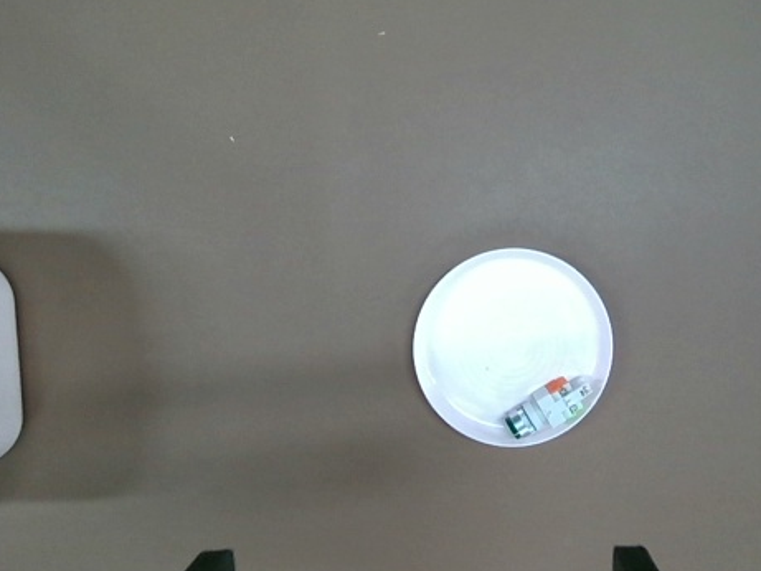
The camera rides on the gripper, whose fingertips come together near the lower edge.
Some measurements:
| in-plane offset from the tool axis to the white plate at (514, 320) | Right: 5.9 centimetres / up: 1.5 centimetres |
